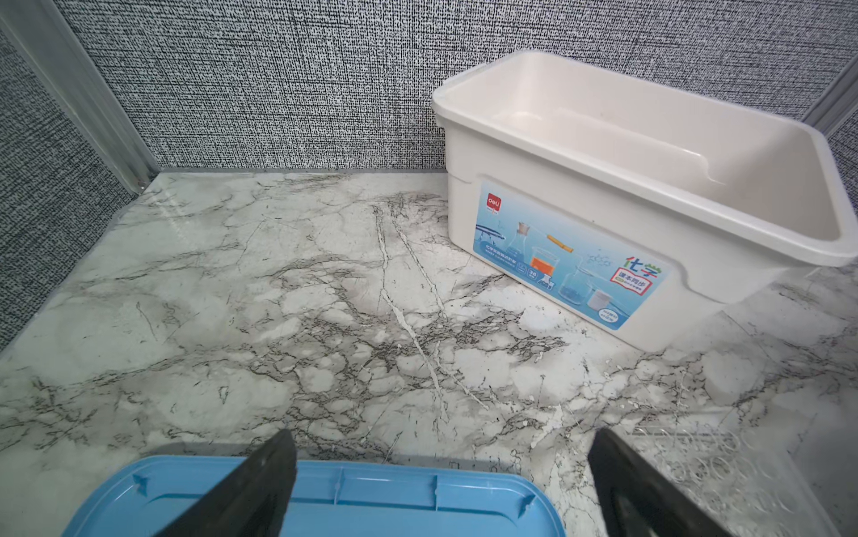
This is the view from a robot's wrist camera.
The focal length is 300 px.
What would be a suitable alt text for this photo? A white plastic bin stands on a marble-patterned surface, with a blue plastic piece and a clear plate with wells in front.
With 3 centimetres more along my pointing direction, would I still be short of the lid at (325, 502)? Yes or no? Yes.
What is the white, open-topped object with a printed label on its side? It is a plastic storage bin.
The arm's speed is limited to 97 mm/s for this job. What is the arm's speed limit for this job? The arm's speed limit is 97 mm/s.
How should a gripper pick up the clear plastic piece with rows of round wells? Gently by its edges, keeping it level.
